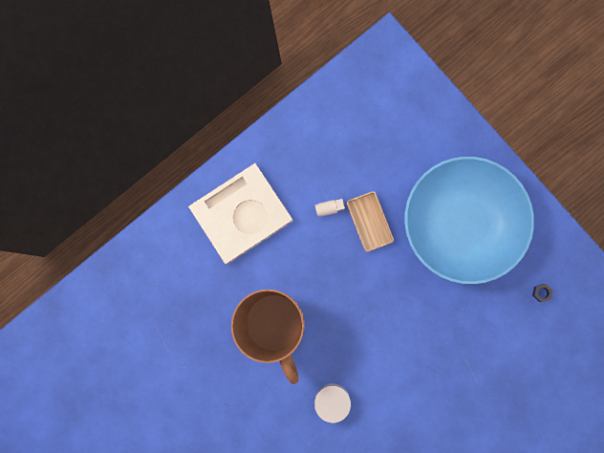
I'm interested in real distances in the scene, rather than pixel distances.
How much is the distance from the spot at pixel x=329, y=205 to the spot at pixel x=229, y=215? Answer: Approximately 4.7 inches.
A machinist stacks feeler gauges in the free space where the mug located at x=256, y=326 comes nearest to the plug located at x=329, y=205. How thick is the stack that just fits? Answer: Approximately 4.0 inches.
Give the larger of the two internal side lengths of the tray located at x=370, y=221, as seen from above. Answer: Approximately 2.5 inches.
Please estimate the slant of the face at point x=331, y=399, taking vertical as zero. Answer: Approximately 90 degrees.
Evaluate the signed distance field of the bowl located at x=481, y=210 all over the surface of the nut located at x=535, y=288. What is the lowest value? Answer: Approximately 1.9 inches.
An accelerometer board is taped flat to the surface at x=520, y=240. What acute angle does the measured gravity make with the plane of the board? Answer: Approximately 30 degrees.
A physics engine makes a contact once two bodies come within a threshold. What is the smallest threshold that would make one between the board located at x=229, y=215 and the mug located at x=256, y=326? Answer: Approximately 2.1 inches.
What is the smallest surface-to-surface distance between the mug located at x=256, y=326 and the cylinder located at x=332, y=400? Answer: Approximately 1.3 inches.
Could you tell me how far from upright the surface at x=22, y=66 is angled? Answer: Approximately 0 degrees.
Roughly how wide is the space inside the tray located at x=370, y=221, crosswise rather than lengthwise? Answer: Approximately 1.3 inches.
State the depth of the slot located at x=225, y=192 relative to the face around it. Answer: Approximately 0.4 inches.
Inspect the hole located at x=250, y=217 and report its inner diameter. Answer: Approximately 1.6 inches.
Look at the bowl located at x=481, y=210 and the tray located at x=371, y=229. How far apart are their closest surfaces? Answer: Approximately 1.0 inches.
